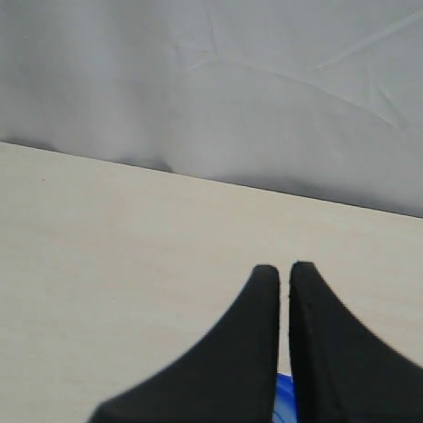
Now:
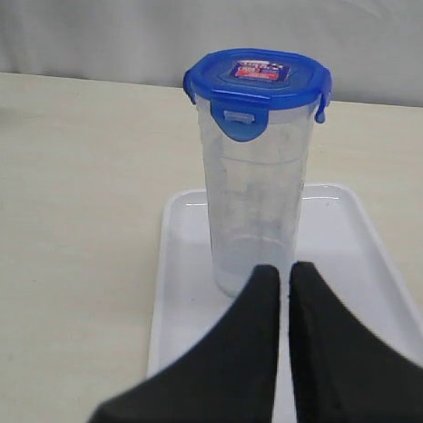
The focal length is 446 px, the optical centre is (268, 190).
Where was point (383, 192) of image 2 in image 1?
hidden
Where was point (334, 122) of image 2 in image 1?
[331, 246]
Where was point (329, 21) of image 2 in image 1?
[336, 125]
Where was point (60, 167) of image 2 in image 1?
[7, 323]
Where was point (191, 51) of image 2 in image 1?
[175, 137]
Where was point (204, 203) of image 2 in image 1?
hidden
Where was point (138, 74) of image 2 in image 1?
[114, 152]
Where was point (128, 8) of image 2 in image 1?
[103, 88]
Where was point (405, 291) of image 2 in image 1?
out of view
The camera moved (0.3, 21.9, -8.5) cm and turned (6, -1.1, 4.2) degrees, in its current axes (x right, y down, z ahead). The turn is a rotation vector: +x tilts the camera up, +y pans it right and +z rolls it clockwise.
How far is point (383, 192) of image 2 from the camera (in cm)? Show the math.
In image 1: hidden, so can't triangulate
Depth by eye: about 49.4 cm
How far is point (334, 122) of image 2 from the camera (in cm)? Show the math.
In image 1: (331, 246)
Lens distortion: small
Corrected for the turn = (331, 246) rotated by (-6, 1.1, -4.2) degrees = (347, 289)
Shift in y = 289 - 122 = 167 px
Pixels from centre = 289 - 190 = 99 px
Depth = (focal length * move down - pixels from centre * move ahead) / shift = (446 * 21.9 - 99 * (-8.5)) / 167 = (9767.4 - (-841.5)) / 167 = 10608.9 / 167 = 63.5 cm
